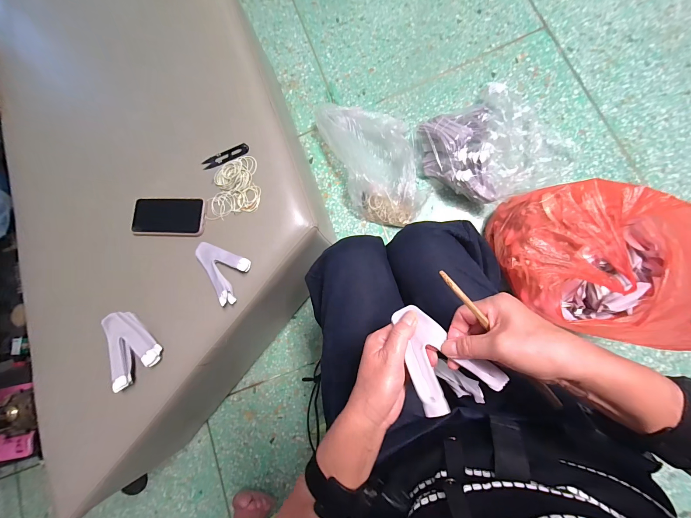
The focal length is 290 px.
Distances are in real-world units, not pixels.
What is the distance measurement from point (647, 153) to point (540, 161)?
0.343 m

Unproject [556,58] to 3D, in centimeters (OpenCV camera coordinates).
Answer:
(66.2, -63.1, 92.4)

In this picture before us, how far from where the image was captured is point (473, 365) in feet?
0.968

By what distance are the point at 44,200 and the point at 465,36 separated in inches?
50.01

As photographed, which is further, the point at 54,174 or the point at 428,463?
the point at 54,174

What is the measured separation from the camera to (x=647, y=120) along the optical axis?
865 mm

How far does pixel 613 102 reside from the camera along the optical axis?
88.7 centimetres

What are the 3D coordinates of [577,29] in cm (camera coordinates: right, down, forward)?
(74.0, -73.1, 93.6)

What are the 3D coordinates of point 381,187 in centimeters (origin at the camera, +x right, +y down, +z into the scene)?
(10.4, -20.7, 85.4)

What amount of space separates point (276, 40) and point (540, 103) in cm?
94.2

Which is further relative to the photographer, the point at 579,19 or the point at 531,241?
the point at 579,19

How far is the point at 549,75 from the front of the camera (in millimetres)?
918

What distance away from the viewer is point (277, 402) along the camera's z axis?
0.862 m

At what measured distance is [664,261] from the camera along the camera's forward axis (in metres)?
0.644

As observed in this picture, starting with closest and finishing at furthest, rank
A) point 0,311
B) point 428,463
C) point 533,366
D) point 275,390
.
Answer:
point 533,366, point 428,463, point 275,390, point 0,311

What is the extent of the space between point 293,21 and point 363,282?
1163 mm

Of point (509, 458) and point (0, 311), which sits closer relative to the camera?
point (509, 458)

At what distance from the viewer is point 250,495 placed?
0.684 m

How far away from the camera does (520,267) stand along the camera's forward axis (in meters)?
0.660

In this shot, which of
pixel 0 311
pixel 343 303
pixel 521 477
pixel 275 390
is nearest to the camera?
pixel 521 477

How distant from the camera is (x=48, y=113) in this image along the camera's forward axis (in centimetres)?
67.0

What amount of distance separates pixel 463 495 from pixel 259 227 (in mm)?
486

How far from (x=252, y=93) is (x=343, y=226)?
432mm
